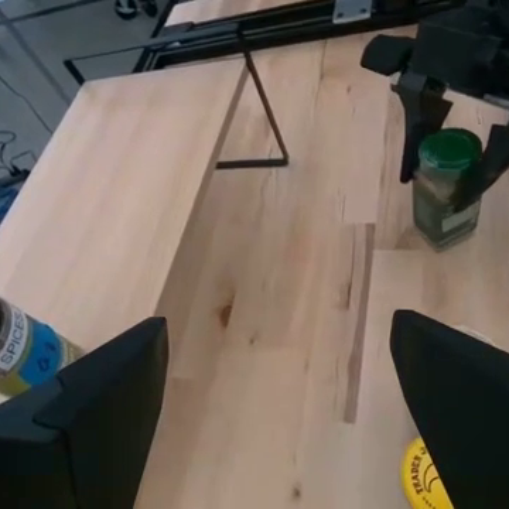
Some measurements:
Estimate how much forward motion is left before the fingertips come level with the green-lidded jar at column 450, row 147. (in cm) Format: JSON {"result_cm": 25.8}
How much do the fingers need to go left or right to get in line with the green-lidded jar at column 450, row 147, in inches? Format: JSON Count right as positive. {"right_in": 5.9}
